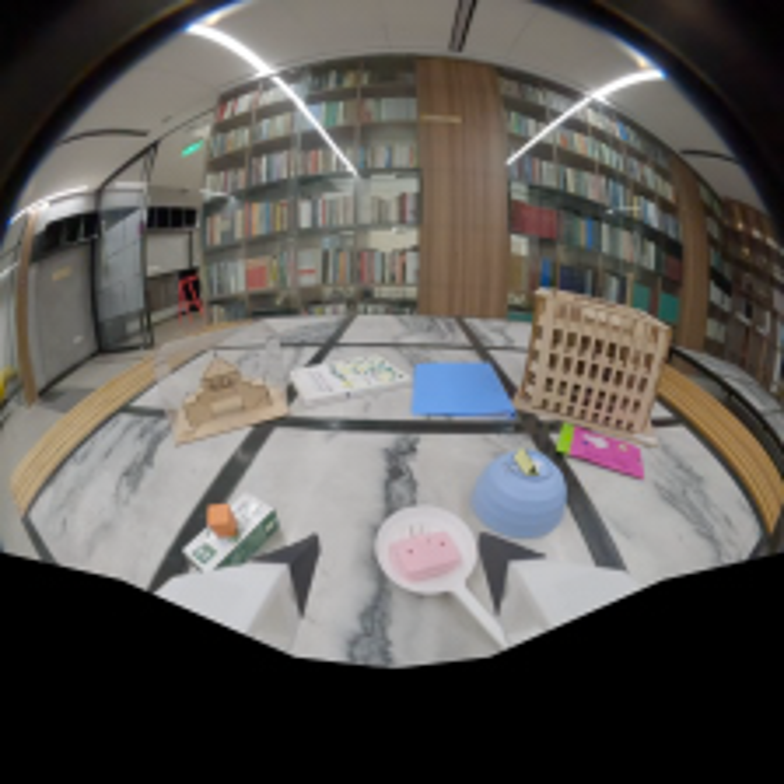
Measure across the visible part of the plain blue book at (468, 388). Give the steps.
Real size ≈ 22.9 cm
Opposite edges: (414, 388), (502, 388)
Size in the image = 502 − 414 = 88 px
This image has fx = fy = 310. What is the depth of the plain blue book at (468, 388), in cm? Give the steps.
Depth = focal length × real size ÷ size in the image = 310 × 22.9 ÷ 88 = 80.7 cm
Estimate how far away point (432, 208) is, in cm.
200.6
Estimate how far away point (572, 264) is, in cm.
212.8
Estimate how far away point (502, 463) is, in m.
0.393
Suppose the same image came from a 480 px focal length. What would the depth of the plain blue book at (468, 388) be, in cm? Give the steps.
Depth = focal length × real size ÷ size in the image = 480 × 22.9 ÷ 88 = 124.9 cm
